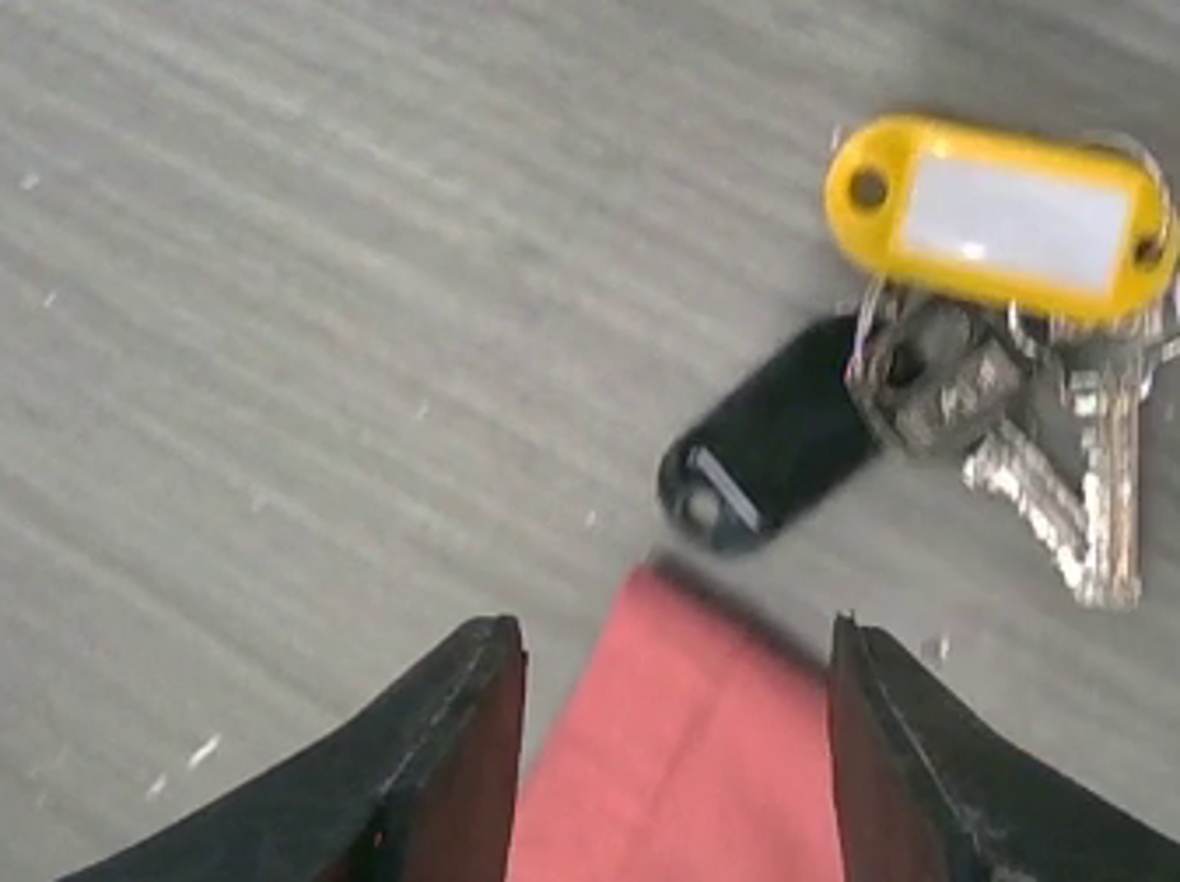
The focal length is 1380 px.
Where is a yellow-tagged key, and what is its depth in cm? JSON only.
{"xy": [947, 208], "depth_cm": 18.7}
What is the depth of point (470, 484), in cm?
23.6
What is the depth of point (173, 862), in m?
0.081
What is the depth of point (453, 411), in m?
0.233
